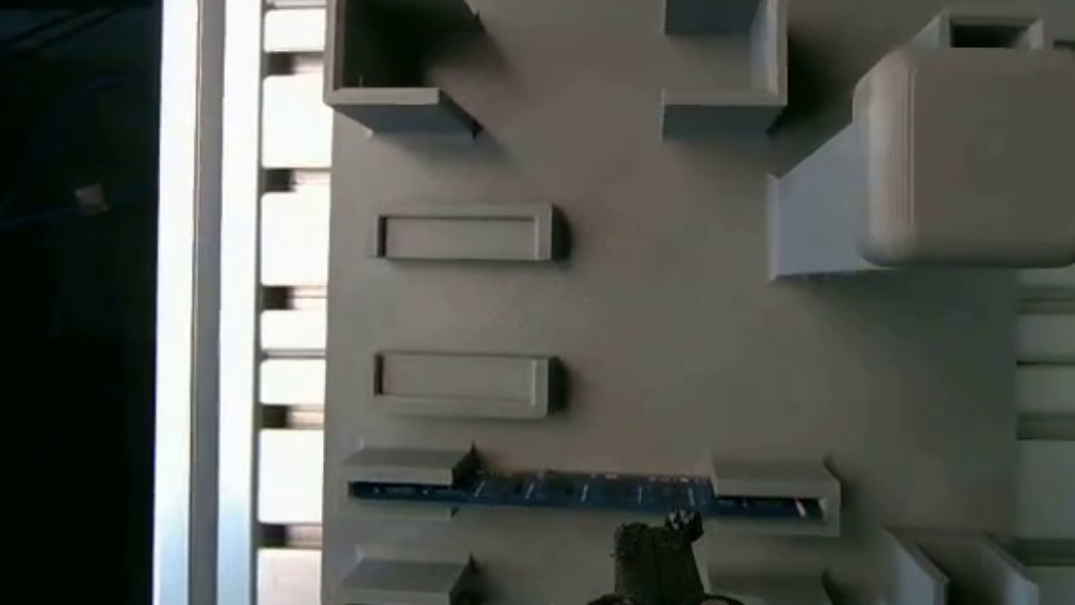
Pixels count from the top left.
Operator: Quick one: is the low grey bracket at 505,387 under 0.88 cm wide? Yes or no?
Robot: No
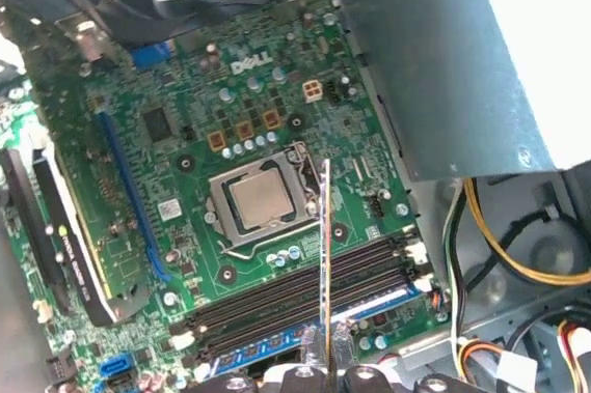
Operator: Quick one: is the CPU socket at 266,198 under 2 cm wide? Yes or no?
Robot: No
